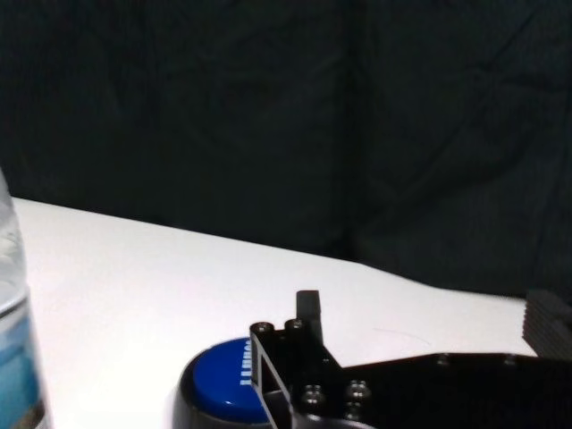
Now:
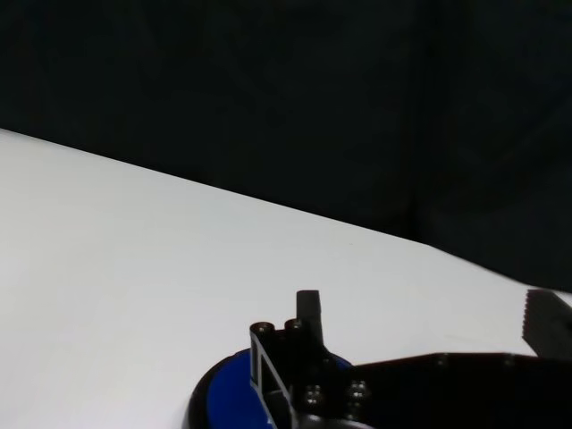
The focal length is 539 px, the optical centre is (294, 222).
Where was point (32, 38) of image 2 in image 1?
[6, 107]
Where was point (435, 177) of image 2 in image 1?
[362, 208]
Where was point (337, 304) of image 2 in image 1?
[289, 313]
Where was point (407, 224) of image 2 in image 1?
[343, 248]
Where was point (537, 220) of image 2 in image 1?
[441, 236]
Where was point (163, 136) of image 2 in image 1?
[129, 186]
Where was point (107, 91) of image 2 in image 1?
[78, 150]
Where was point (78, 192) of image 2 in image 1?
[56, 239]
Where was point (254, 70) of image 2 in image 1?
[209, 128]
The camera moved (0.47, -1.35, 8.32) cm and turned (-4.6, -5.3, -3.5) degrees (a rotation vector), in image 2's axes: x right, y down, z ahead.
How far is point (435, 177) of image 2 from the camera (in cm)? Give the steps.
Same point in image 1: (362, 208)
Lens distortion: small
Without the rotation = (362, 208) rotated by (4.6, 5.3, 3.5) degrees = (416, 170)
Shift in x = 416 - 435 = -19 px
Pixels from centre = 416 - 294 = 122 px
Depth = (focal length · move right - pixels from centre · move ahead) / shift = (539 · 0.47 - 122 · 8.32) / (-19) = (253.33 - 1015.04) / (-19) = -761.71 / (-19) = 40.1 cm
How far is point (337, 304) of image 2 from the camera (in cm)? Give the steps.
Same point in image 1: (289, 313)
Lens distortion: small
Without the rotation = (289, 313) rotated by (4.6, 5.3, 3.5) degrees = (335, 270)
Shift in y = 270 - 304 = -34 px
Pixels from centre = 270 - 222 = 48 px
Depth = (focal length · move down - pixels from centre · move ahead) / shift = (539 · (-1.35) - 48 · 8.32) / (-34) = (-727.65 - 399.36) / (-34) = -1127.01 / (-34) = 33.1 cm
